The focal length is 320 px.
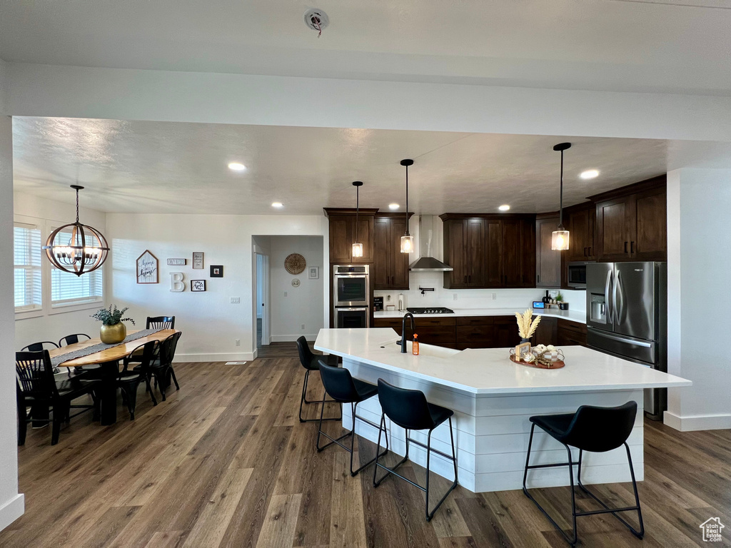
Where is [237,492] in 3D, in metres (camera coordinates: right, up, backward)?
(-0.93, -1.59, -2.30)

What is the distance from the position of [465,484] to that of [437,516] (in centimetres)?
37

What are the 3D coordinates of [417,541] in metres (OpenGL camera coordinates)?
(0.31, -1.57, -1.86)

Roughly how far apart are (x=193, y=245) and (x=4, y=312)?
152 inches

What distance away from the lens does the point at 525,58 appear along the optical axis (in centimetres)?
181

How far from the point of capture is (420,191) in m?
3.99

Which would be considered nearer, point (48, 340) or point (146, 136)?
point (146, 136)

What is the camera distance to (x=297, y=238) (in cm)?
727

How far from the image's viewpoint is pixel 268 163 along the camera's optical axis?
289 centimetres

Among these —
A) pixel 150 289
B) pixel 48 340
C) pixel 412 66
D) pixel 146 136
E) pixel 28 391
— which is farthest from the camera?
pixel 150 289

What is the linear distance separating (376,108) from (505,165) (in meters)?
1.56

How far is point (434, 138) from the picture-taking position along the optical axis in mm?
2295

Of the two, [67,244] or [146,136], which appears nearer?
[146,136]

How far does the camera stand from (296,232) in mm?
5742

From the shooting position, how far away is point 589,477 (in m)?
2.37

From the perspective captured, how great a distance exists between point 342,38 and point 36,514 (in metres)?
3.51

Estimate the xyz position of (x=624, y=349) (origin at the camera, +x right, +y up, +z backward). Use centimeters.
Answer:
(290, -85, -354)

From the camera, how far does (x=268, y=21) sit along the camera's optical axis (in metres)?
1.54

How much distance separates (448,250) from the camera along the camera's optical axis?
18.5 feet

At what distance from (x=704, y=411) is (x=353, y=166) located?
166 inches

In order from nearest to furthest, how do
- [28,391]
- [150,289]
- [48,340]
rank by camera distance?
[28,391] < [48,340] < [150,289]

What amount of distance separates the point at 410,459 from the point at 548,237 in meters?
4.43

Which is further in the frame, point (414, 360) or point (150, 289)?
point (150, 289)
